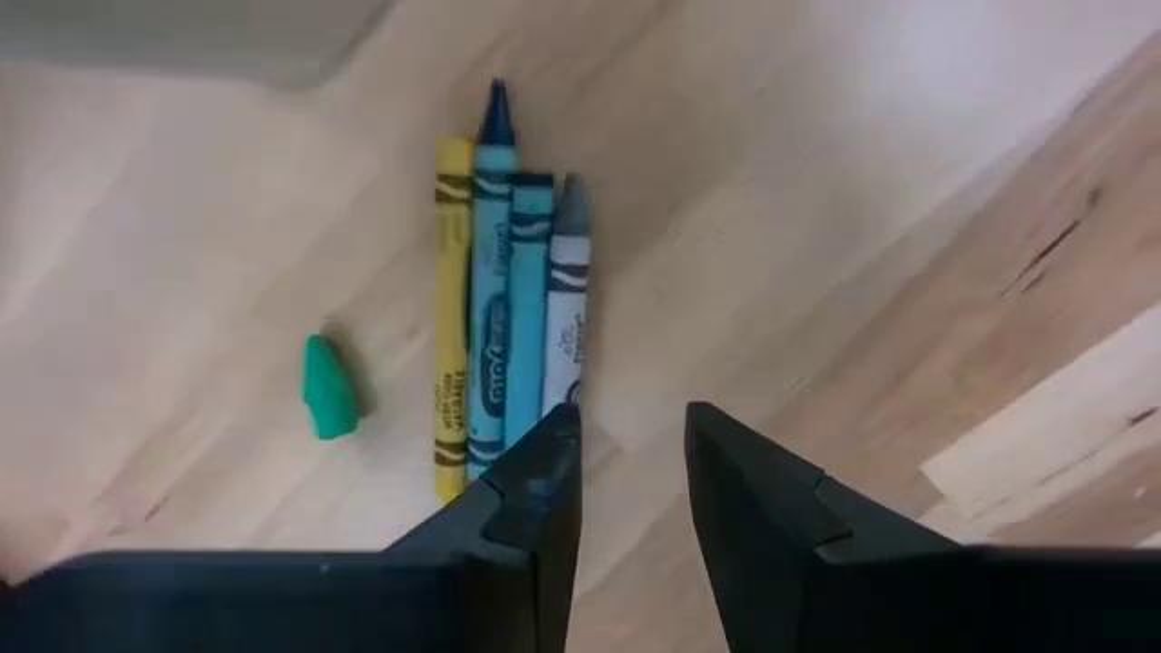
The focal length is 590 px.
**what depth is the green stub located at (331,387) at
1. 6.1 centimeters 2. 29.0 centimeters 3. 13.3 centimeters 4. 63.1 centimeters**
3. 13.3 centimeters

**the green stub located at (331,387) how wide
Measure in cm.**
1.2 centimeters

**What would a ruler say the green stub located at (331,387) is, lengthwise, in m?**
0.024 meters

